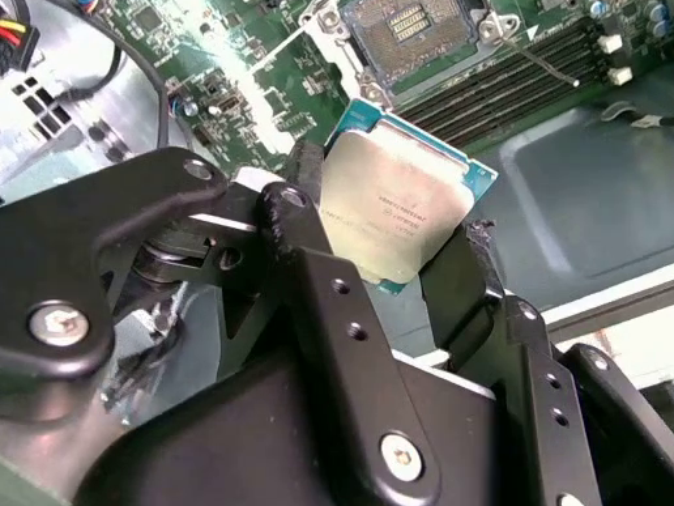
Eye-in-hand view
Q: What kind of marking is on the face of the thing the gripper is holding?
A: Small printed text
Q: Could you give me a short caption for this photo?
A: A black robotic gripper holds a computer processor near an empty socket on a green circuit board.
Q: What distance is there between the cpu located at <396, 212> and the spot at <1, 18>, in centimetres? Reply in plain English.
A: Measured in 3D, the distance from the cpu located at <396, 212> to the spot at <1, 18> is 23.1cm.
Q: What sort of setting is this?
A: Inside an open computer case
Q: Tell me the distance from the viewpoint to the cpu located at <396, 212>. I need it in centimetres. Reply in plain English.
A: The range from the camera to the cpu located at <396, 212> is 14.3cm.
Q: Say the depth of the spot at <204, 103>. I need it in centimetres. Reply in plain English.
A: The spot at <204, 103> appears at a camera distance of 30.5cm.
